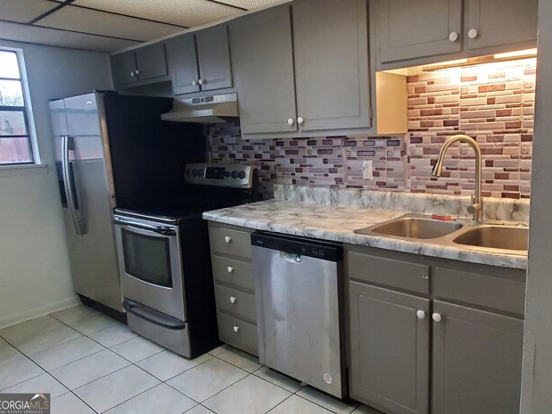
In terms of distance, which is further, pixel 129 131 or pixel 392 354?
pixel 129 131

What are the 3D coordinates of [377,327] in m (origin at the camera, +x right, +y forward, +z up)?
(0.44, 1.89, -0.52)

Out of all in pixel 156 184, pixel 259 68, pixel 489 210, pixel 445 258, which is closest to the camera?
pixel 445 258

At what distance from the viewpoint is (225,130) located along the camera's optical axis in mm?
3320

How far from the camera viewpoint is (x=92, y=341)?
9.67ft

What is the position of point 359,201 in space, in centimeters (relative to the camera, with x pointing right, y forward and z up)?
(50, 259, 3)

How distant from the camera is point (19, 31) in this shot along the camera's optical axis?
2850 mm

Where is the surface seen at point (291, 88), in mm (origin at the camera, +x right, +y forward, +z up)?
(85, 2426, 665)

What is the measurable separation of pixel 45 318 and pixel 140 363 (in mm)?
1246

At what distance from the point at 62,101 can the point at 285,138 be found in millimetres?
1652

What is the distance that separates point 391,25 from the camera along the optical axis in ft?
6.44

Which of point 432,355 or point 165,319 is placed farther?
point 165,319

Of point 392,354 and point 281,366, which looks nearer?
point 392,354

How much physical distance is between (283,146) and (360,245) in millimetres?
1274

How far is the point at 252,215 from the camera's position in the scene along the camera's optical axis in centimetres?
245

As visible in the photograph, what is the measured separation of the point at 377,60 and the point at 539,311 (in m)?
1.59

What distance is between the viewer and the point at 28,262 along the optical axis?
3330 mm

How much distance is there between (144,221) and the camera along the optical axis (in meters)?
2.70

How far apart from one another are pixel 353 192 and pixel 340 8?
1025 millimetres

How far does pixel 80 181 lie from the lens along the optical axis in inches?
124

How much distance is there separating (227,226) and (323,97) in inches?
35.1

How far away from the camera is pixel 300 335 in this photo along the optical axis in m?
2.17

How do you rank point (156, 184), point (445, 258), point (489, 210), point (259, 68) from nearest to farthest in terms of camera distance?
point (445, 258) < point (489, 210) < point (259, 68) < point (156, 184)
